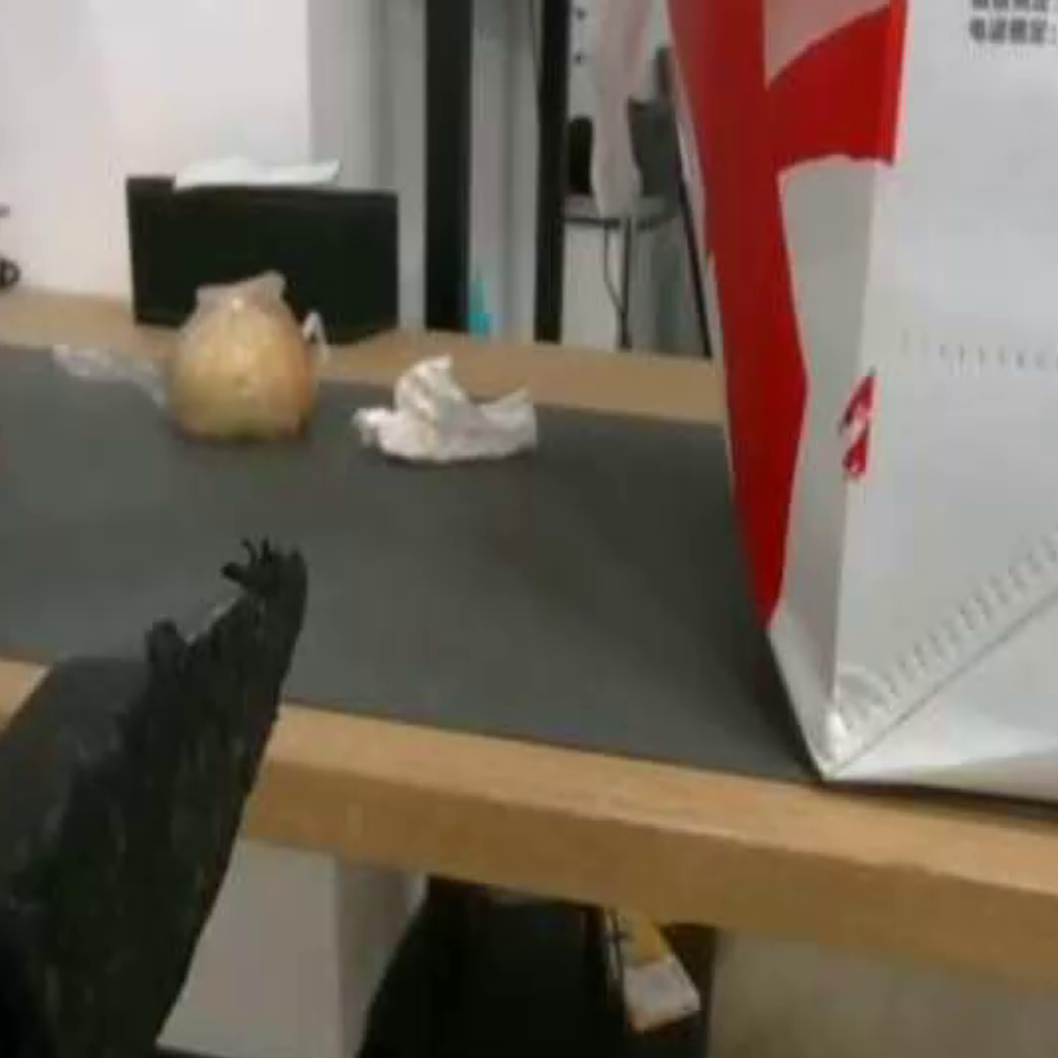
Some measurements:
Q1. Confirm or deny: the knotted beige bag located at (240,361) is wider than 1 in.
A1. yes

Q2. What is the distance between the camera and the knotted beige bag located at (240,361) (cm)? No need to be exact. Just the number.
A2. 53

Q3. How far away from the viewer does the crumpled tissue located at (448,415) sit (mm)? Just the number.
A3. 530

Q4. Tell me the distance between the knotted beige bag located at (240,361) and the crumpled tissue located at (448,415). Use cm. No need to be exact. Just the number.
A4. 12

